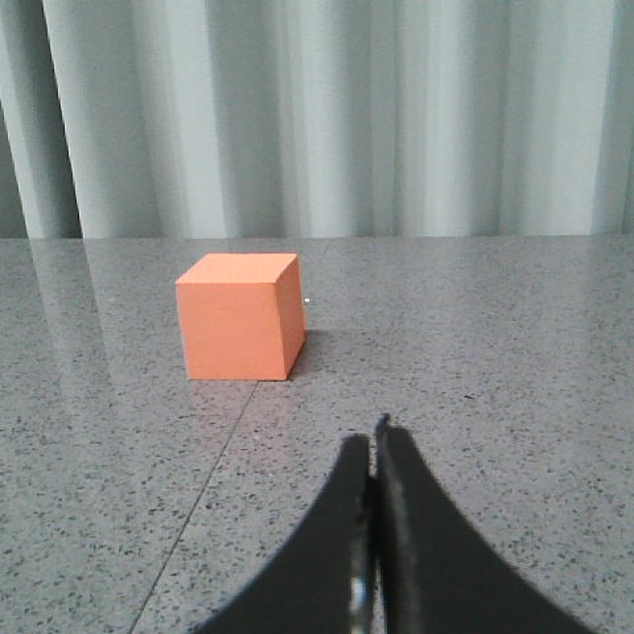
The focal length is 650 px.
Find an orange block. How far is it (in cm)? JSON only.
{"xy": [241, 316], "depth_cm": 37.6}
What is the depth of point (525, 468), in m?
0.30
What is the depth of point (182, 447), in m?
0.32
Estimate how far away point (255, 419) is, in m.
0.35
